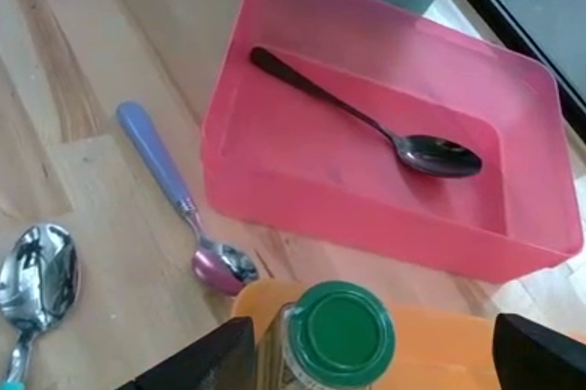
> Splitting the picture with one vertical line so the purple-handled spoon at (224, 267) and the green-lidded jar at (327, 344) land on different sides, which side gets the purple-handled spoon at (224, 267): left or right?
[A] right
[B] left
B
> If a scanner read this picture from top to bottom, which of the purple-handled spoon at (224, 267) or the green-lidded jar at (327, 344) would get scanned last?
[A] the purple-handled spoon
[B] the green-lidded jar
B
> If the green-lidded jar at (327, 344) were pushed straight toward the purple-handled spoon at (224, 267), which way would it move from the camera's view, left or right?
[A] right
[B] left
B
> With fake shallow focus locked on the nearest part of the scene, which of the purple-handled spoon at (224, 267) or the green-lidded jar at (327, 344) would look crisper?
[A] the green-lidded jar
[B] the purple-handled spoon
A
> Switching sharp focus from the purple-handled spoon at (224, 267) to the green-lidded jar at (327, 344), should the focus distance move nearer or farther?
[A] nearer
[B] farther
A
